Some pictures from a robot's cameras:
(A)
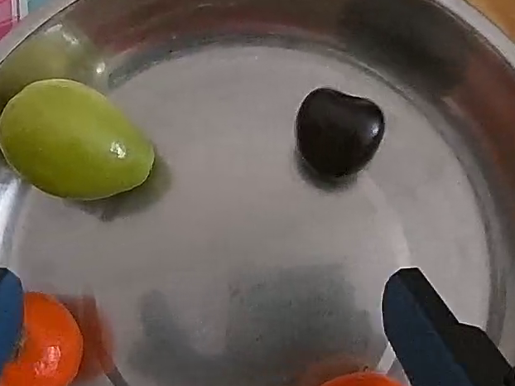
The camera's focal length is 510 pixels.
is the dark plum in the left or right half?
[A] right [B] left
A

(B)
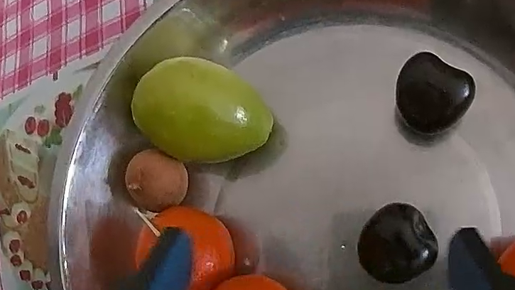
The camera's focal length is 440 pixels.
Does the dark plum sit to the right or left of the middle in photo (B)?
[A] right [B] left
A

